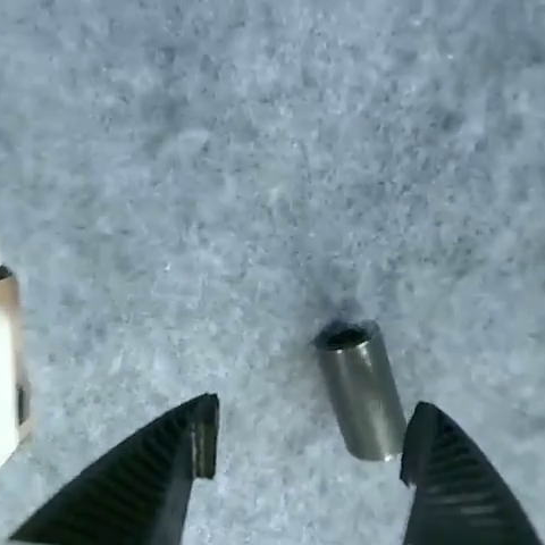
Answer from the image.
**Question:** Give me the range from the camera to the short grey metal sleeve seen at (354, 363).
A. 15.4 centimetres
B. 26.6 centimetres
**Answer:** A

**Question:** Quick check: width of the short grey metal sleeve seen at (354, 363)?
A. 0.5 centimetres
B. 1.0 centimetres
C. 4.4 centimetres
D. 2.1 centimetres
**Answer:** D

